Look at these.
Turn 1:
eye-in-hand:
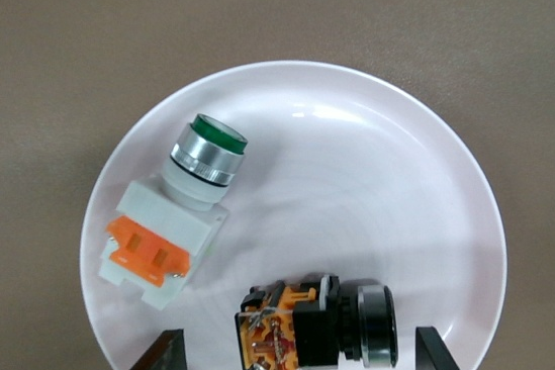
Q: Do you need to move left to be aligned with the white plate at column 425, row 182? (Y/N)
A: N
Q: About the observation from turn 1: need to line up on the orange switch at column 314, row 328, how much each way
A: Just 0.6 cm right and 0.3 cm up.
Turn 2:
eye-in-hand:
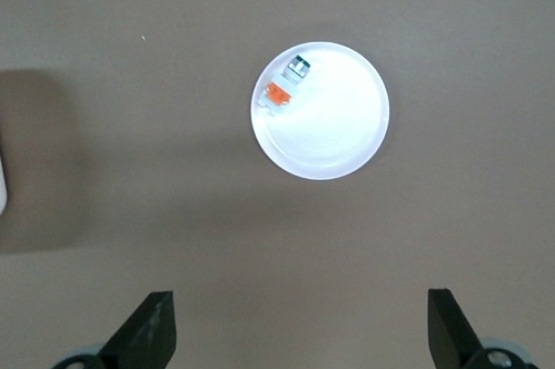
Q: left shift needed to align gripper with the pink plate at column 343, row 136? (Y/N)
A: N
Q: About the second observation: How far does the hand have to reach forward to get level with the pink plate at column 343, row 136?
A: About 43.2 cm.
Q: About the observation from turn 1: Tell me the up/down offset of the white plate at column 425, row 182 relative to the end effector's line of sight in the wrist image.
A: A correction of 6.3 cm up.
